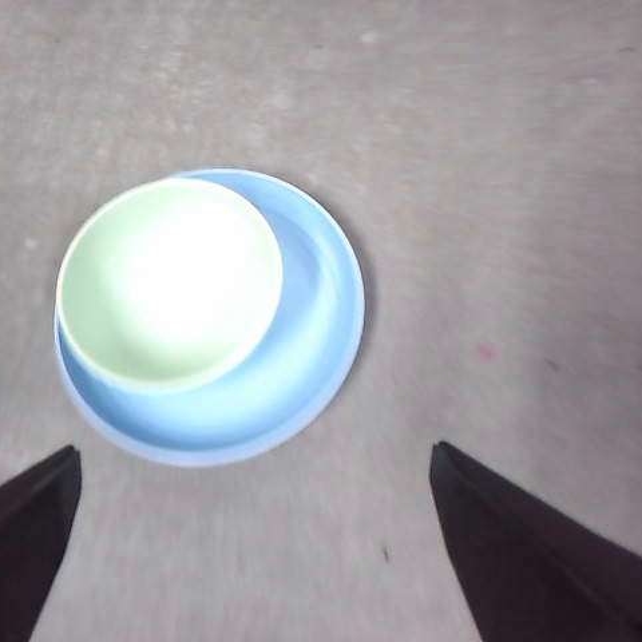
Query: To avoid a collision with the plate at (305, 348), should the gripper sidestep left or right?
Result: left
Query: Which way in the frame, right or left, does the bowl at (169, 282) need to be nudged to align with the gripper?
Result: right
